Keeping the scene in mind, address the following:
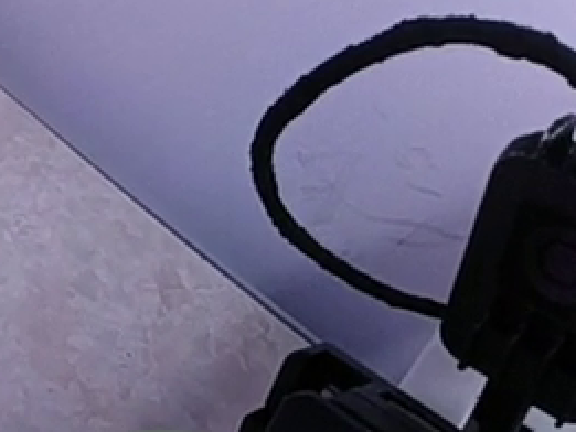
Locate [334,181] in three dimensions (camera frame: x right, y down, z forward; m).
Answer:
(0.043, -0.032, 0.733)

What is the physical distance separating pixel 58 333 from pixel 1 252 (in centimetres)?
8.5

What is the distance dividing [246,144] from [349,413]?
23.95 inches

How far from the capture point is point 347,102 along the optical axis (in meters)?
0.708

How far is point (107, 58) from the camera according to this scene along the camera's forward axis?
79.1 centimetres

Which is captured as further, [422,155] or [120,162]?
[120,162]

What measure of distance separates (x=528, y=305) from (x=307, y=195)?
0.617 meters

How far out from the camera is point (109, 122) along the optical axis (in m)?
0.809

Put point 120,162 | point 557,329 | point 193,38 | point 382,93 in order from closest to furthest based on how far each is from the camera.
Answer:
point 557,329 → point 382,93 → point 193,38 → point 120,162

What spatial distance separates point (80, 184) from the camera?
692 mm

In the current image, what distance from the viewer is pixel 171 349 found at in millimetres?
582

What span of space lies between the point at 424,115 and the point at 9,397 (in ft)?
1.381

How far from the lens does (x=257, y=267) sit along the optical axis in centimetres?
78.7

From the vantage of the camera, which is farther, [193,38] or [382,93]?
[193,38]

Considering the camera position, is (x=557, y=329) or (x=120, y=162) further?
(x=120, y=162)

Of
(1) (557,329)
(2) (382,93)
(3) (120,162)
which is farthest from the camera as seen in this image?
(3) (120,162)

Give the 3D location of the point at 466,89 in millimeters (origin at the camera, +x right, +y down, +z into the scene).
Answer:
(153, -112, 664)

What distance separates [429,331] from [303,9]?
32.6 centimetres

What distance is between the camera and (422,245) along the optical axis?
0.715 metres

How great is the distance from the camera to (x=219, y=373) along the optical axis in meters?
0.589

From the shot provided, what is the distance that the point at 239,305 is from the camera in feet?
2.223

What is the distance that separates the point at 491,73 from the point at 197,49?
0.282 metres

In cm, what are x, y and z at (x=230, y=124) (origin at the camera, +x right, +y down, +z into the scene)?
(-5.6, -8.9, 75.7)
